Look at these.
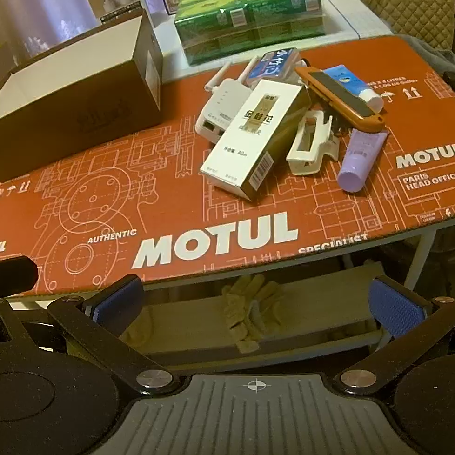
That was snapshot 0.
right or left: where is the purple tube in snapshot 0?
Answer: Right.
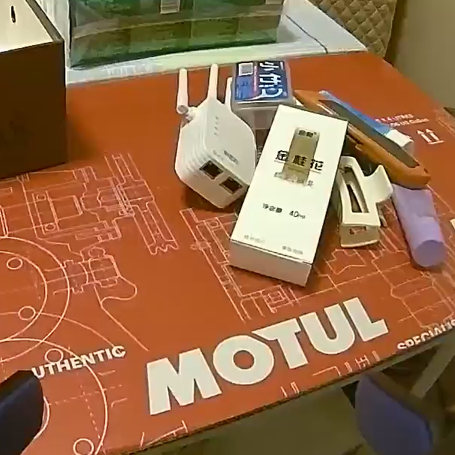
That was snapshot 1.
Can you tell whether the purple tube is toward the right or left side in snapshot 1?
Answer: Right.
